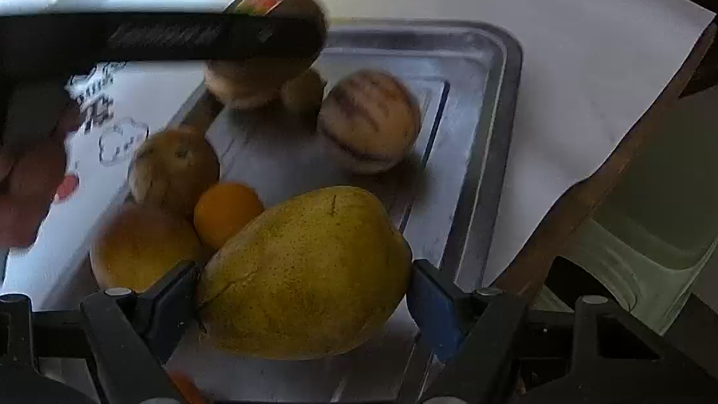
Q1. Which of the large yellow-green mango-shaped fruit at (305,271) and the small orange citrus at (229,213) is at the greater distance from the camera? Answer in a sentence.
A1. Of the large yellow-green mango-shaped fruit at (305,271) and the small orange citrus at (229,213), the more distant from the viewpoint is the small orange citrus.

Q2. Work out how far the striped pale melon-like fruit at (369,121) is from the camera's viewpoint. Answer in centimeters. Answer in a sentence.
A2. The striped pale melon-like fruit at (369,121) lies at roughly 21.8 centimeters from the camera.

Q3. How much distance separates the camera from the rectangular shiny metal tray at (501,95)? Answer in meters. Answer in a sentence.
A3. From where the picture was taken, the rectangular shiny metal tray at (501,95) is about 0.238 meters away.

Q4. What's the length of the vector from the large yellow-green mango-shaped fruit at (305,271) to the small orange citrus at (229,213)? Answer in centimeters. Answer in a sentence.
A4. Going straight from the large yellow-green mango-shaped fruit at (305,271) to the small orange citrus at (229,213) covers 10.9 centimeters.

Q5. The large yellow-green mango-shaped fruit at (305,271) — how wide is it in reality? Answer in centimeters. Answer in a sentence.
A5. The large yellow-green mango-shaped fruit at (305,271) has a width of 5.9 centimeters.

